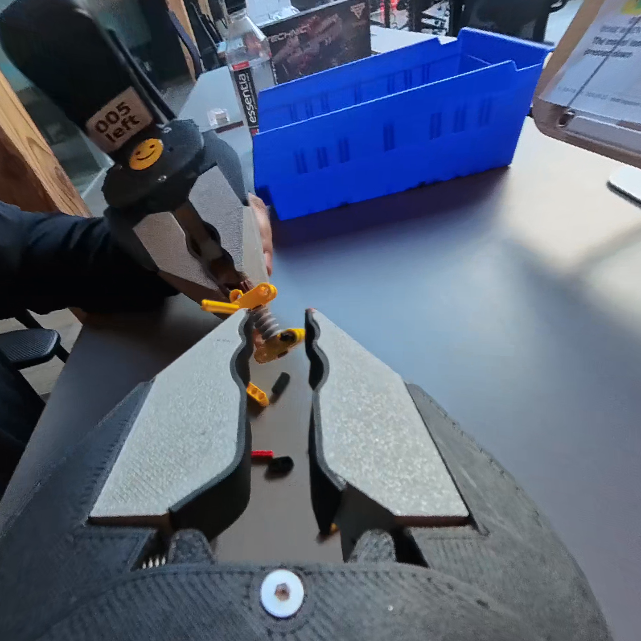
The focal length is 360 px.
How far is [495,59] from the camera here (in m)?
0.456

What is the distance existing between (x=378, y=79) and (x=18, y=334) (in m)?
0.653

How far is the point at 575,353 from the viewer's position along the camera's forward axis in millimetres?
241

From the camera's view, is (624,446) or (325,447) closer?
(325,447)

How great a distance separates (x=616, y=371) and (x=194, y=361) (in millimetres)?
243

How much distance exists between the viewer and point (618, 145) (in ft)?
0.908

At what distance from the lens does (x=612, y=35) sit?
30.7cm

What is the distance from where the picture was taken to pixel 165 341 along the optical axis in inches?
12.49

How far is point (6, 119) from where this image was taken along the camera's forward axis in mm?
819

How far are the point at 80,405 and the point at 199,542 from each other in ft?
0.940

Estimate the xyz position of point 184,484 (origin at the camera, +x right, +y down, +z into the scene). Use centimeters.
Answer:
(-2.6, 3.2, 6.4)

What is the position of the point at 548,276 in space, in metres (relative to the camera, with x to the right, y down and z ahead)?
(0.169, -0.031, 0.296)

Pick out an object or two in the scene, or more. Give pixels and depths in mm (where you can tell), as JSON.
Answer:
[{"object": "short yellow beam", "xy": [257, 395]}, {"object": "black pin", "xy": [280, 383], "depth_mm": 252}, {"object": "blue bin", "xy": [386, 136], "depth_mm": 394}, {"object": "grey spring", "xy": [266, 323], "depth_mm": 159}, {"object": "red pin", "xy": [261, 454], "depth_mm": 212}]

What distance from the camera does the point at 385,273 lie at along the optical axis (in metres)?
0.337

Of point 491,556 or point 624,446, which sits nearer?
point 491,556

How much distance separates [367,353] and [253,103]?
622 millimetres

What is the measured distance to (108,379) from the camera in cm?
29.1
